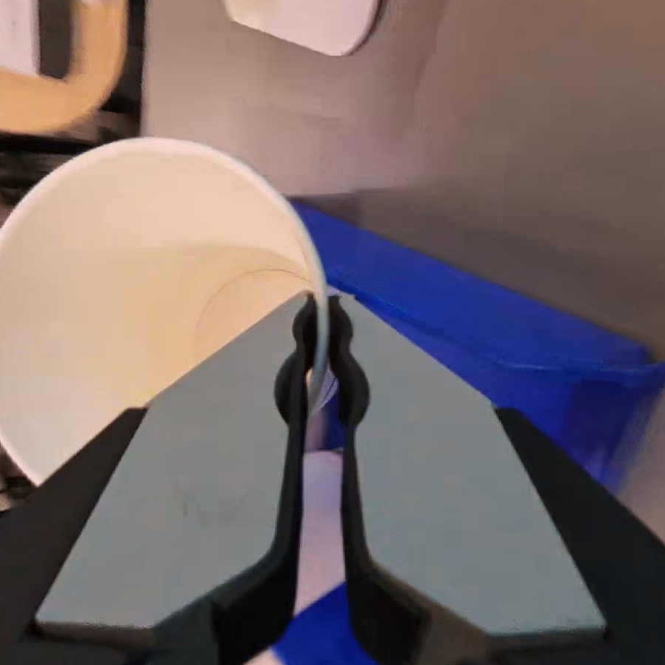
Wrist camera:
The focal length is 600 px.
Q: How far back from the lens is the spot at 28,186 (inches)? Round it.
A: 78 in
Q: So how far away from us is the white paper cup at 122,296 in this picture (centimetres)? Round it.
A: 17 cm
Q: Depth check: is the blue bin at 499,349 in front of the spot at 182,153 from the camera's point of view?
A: no
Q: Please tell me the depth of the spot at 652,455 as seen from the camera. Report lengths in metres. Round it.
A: 0.24 m
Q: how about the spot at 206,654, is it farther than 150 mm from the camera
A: no
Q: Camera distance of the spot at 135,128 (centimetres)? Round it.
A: 249 cm
